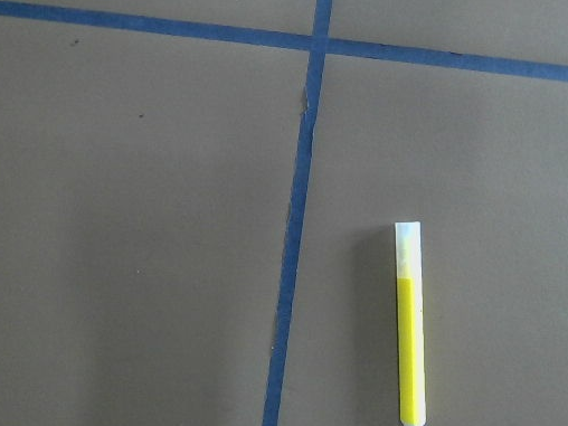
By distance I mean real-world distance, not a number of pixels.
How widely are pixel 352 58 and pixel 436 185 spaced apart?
0.328ft

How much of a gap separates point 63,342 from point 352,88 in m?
0.256

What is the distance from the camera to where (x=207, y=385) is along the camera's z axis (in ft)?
1.115

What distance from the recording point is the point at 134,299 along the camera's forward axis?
343 millimetres

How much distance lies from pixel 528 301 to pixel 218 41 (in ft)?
0.875

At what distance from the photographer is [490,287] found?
337 millimetres

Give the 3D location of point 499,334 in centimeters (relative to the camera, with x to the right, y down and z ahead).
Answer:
(14.2, 8.0, 33.6)

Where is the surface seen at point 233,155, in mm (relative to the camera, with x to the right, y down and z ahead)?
(-34, -38, 344)

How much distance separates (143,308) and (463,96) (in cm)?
25.3

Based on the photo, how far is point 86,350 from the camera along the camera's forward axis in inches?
13.49

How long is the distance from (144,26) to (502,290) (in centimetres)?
29.4

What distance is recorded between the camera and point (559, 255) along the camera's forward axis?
337 mm

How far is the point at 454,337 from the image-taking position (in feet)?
1.104

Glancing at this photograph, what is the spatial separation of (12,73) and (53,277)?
0.139m

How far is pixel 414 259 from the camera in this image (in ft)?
1.093

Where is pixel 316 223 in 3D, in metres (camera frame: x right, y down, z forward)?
(0.022, 0.007, 0.342)

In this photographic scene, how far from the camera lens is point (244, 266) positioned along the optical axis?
34.2 centimetres

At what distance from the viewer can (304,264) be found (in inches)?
13.42
